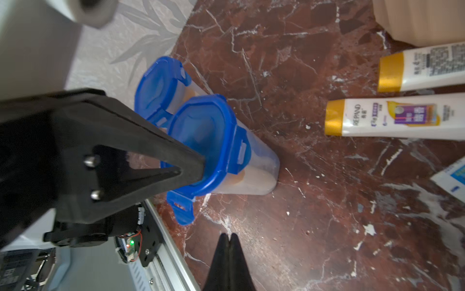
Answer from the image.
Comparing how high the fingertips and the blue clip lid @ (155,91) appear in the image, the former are lower.
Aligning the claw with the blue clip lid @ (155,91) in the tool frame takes 9.0 centimetres left and 5.4 centimetres up.
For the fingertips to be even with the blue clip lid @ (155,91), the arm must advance 14.5 centimetres.
